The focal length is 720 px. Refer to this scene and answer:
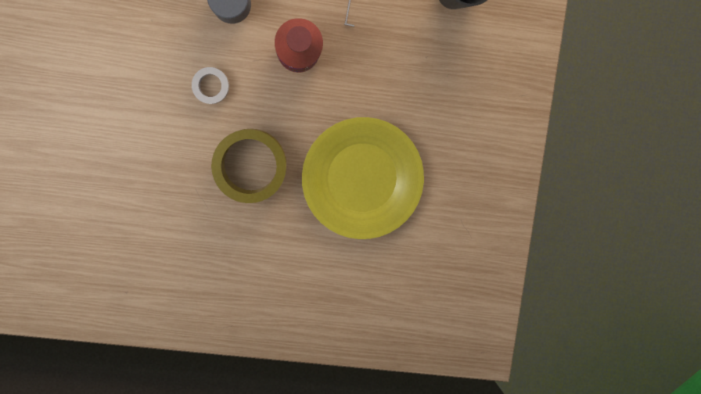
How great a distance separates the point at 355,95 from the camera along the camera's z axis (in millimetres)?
1048

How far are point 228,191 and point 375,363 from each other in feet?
1.128

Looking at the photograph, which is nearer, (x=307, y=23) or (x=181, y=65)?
(x=307, y=23)

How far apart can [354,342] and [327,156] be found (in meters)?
0.283

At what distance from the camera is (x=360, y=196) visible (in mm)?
1061

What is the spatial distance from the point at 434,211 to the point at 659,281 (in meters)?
0.967

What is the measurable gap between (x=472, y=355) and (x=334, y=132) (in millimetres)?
401

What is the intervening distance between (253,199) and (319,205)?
0.327 ft

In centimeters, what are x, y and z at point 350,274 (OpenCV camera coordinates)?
(0.1, 11.5, 107.8)

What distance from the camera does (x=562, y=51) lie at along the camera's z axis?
1.696m

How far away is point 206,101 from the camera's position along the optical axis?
1.014 meters

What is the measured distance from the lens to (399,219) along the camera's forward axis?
1059 mm

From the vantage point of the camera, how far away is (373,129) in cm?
104.3

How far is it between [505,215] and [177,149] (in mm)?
492

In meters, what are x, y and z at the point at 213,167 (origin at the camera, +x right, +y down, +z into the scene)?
(-0.189, -0.040, 0.997)

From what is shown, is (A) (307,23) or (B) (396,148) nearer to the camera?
(A) (307,23)

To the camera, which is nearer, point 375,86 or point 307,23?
point 307,23

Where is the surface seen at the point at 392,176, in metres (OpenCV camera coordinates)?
(0.061, -0.030, 1.062)

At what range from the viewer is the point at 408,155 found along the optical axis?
105.0 centimetres

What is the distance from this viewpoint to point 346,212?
1060 millimetres

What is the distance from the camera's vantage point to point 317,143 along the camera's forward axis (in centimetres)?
103.6
